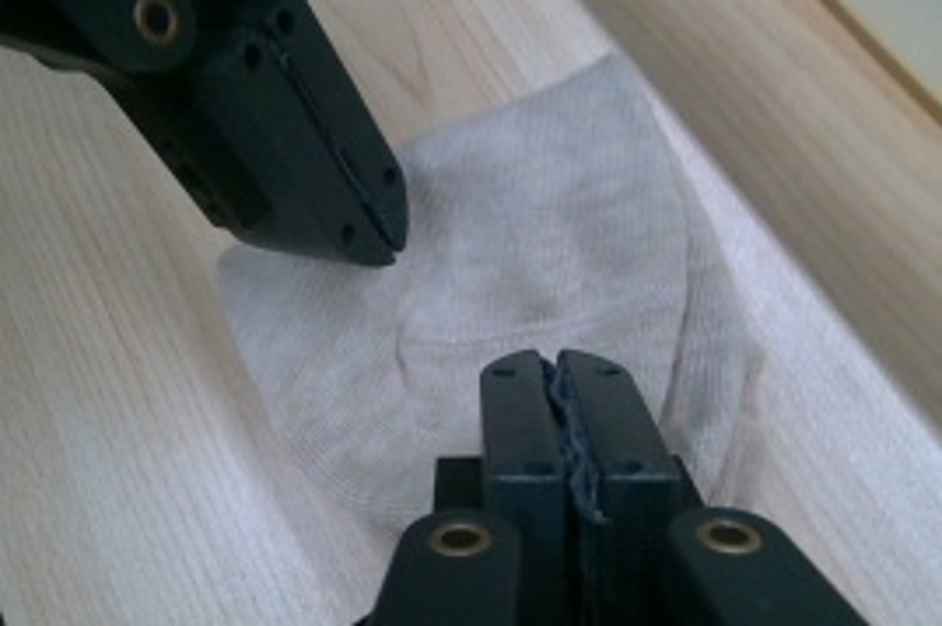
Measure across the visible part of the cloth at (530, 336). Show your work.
Physical size ≈ 9.2 cm
Opposite edges: (286, 442), (721, 255)
Apparent size = √((721 − 286)² + (442 − 255)²) = 473 px
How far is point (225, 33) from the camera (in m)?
0.09
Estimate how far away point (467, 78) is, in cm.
17.3
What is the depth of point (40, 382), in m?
0.16
